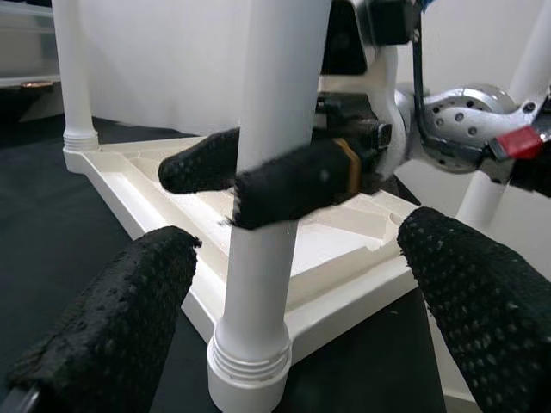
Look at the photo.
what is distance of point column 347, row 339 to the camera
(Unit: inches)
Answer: 11.1 in
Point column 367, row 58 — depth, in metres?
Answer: 0.168 m
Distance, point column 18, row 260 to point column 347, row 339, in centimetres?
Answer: 29.1 cm
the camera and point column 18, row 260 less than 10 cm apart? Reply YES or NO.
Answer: NO
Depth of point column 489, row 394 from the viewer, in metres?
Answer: 0.066 m
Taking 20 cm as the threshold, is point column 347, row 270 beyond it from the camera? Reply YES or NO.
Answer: YES
